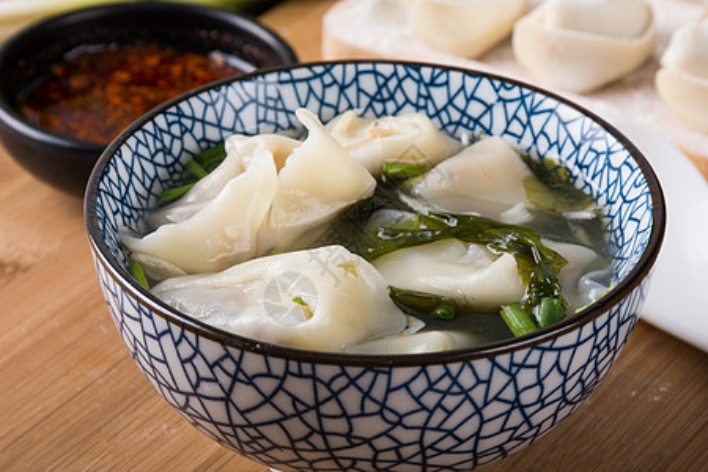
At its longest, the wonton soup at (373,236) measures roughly 129mm.
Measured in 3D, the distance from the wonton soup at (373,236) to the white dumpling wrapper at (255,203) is 33mm.
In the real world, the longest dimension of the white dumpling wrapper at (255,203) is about 64mm.
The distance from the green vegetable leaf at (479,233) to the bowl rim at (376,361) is 86mm.
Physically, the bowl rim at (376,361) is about 126mm in length.
